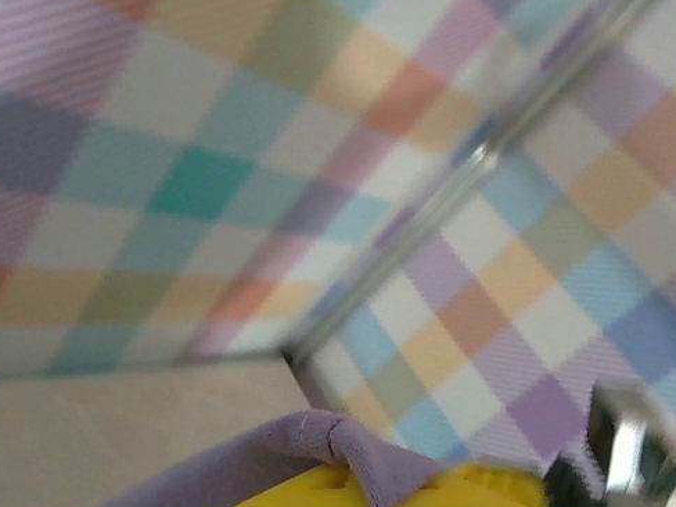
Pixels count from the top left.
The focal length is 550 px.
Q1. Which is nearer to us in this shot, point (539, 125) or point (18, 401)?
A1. point (18, 401)

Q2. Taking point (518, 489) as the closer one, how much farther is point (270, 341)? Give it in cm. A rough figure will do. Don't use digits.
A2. sixty-five centimetres

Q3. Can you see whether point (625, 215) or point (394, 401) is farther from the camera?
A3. point (394, 401)

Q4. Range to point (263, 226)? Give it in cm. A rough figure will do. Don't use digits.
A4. sixty-seven centimetres

